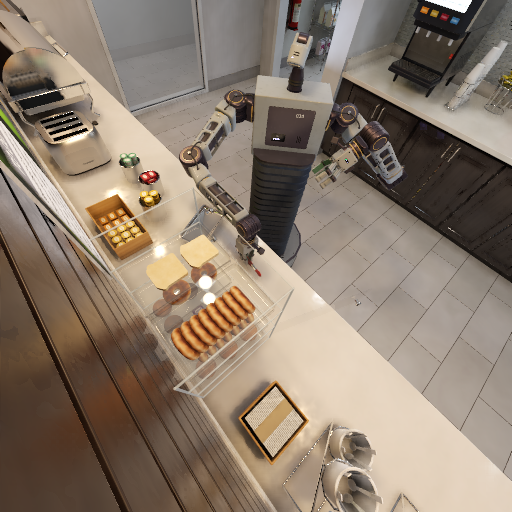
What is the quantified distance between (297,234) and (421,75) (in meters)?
1.630

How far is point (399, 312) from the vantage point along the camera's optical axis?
6.830 feet

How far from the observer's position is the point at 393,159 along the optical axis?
95.5cm

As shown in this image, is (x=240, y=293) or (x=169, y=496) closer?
(x=169, y=496)

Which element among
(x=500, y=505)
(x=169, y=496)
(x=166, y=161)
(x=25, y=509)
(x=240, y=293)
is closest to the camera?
(x=25, y=509)

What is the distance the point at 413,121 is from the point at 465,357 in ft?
6.526

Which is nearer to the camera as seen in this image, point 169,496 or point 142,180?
point 169,496

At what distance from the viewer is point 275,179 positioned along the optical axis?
1310 millimetres

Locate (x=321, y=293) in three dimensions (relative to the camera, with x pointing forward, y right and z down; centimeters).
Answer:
(212.1, 56.2, 32.2)

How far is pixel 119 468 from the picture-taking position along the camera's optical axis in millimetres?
148

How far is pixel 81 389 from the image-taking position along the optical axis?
168mm

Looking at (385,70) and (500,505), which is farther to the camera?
(385,70)

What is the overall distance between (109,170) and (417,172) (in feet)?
8.424

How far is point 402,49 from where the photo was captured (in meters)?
2.535

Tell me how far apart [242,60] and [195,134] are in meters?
1.639

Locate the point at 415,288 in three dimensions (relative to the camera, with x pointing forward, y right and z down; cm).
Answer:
(221.4, 142.9, 29.1)

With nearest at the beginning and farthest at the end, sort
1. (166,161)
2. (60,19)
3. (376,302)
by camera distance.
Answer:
1. (166,161)
2. (376,302)
3. (60,19)

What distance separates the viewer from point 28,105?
1405mm

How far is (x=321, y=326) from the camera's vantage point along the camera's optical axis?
103.7cm

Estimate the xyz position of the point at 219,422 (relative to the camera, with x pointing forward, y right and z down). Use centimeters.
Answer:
(83.8, -12.4, 56.5)

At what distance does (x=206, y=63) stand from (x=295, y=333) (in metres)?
3.933

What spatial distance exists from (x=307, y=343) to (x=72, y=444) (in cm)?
95.8

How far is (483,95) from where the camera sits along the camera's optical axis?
89.58 inches
